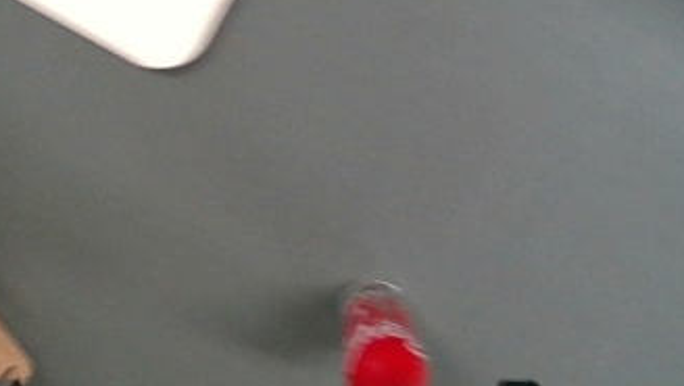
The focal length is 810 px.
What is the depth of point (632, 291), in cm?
61.6
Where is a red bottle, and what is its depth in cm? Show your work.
Location: (386, 370)
Opposite edges: (344, 372), (428, 370)
Size in pixels = √((428 − 344)² + (372 − 370)²) = 84 px
True size ≈ 5.2 cm
Depth = focal length × true size / size in pixels = 810 × 5.2 / 84 = 50.1 cm
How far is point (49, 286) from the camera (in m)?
0.614
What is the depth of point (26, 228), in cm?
60.8
